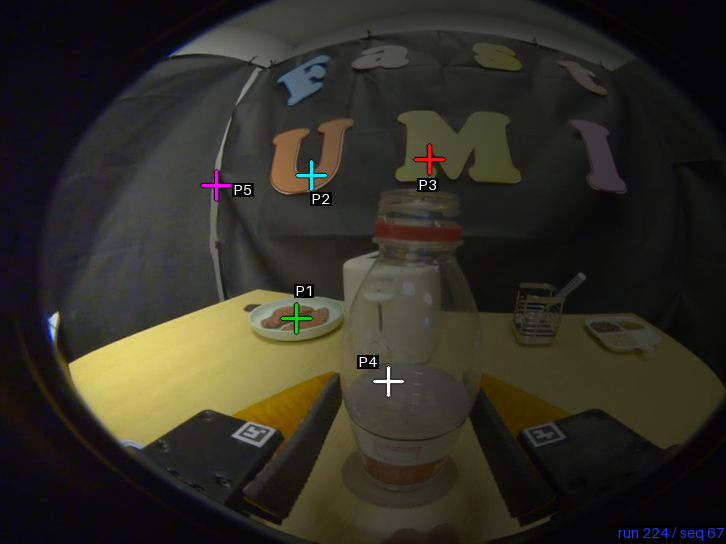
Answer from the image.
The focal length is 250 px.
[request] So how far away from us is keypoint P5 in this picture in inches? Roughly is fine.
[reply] 36
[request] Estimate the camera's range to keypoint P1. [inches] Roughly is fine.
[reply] 20
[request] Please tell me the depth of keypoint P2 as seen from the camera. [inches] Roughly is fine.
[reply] 29
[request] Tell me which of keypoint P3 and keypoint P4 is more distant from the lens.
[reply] keypoint P3
